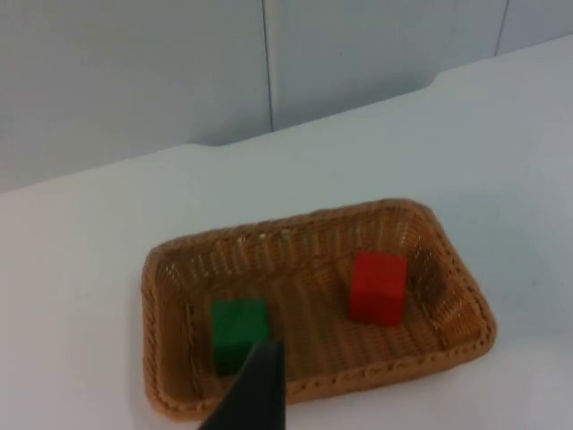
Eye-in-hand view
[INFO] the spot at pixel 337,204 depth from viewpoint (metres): 0.671
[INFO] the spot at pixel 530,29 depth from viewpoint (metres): 0.915
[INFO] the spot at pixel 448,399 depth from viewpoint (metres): 0.488
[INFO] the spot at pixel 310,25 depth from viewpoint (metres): 0.731
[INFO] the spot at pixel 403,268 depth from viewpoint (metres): 0.511
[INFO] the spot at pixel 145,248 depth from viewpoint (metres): 0.625
